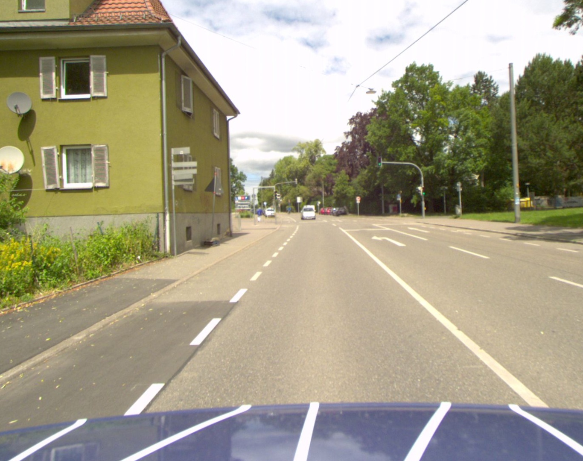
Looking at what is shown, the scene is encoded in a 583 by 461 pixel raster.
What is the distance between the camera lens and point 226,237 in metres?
20.1

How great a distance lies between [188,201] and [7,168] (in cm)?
526

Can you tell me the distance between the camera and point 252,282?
894 centimetres

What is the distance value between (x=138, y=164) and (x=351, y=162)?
6373 cm

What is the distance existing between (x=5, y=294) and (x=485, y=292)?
8.16 metres

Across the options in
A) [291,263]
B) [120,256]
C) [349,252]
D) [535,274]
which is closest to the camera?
[535,274]

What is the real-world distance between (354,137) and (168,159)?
68.4 metres

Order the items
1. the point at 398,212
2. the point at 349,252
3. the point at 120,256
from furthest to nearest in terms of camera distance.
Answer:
the point at 398,212, the point at 349,252, the point at 120,256

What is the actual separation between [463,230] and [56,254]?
2053 cm

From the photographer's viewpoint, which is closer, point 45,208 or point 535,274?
point 535,274

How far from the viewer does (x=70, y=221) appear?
12252mm

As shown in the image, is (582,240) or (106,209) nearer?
(106,209)

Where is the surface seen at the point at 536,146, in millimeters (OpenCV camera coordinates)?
(23498, -8012, 35244)

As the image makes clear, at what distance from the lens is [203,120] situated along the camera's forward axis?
1638cm

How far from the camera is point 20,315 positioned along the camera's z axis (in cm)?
656

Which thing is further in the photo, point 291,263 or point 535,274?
point 291,263

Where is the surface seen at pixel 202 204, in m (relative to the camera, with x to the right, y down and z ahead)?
(-3.55, -1.09, 15.94)

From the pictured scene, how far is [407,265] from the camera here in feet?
33.6

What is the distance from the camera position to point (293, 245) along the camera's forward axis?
54.9 ft

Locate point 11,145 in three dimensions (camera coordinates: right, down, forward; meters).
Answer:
(-8.41, -2.58, 12.22)

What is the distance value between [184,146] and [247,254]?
4.48 meters

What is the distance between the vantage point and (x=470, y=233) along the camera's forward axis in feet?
66.8

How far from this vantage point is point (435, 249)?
13.4 meters
